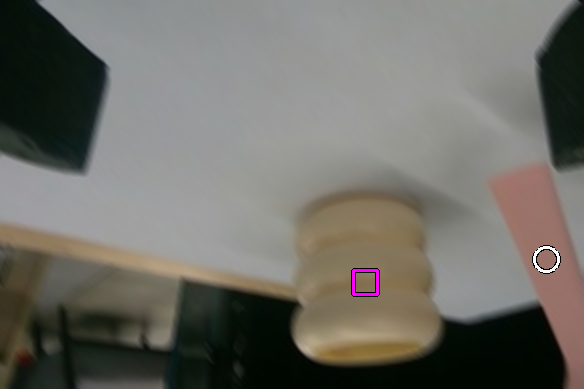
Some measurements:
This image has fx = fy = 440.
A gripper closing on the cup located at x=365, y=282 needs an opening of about 9.8 cm.
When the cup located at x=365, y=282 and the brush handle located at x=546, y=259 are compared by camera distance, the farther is the cup.
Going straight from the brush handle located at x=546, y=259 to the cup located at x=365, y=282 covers 11.8 cm.
